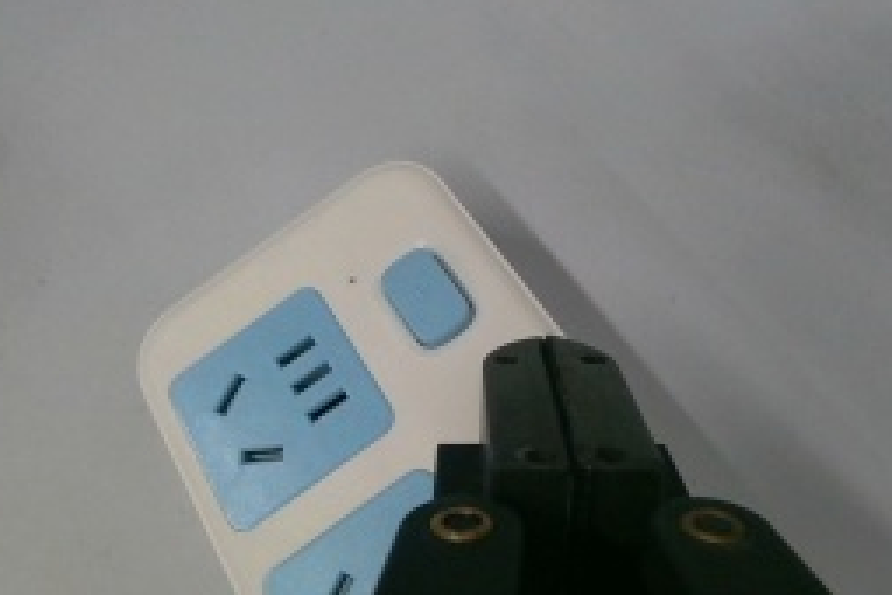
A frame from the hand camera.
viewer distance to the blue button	0.136 m.
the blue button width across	0.012 m.
